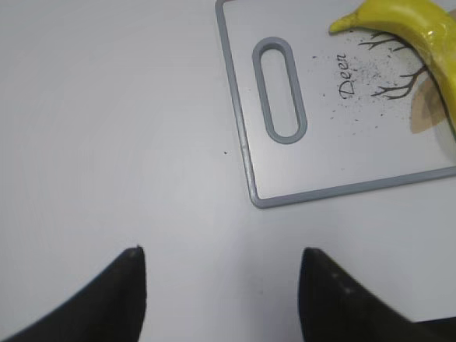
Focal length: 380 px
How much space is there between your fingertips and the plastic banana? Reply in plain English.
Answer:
Distance is 13 inches.
